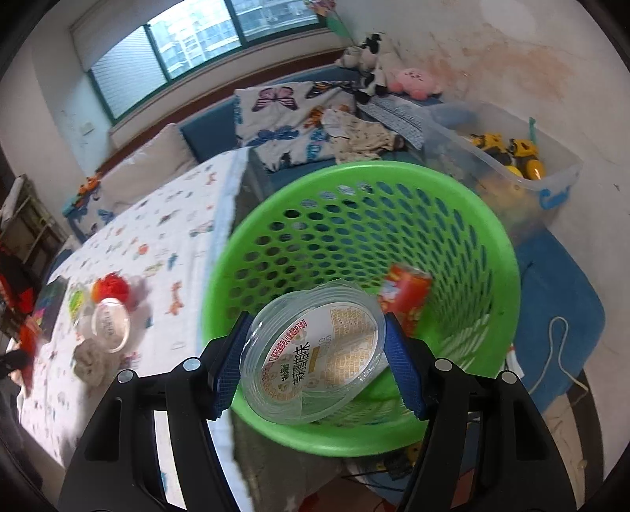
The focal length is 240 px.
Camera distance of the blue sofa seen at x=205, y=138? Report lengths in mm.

1071 mm

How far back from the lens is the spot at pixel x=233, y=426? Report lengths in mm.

149 mm

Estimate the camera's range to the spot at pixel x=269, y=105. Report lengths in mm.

963 mm

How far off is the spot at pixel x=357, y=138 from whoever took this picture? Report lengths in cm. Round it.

89 cm

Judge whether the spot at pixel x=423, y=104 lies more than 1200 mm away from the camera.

No

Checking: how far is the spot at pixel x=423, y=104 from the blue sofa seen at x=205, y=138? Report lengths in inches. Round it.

41 in

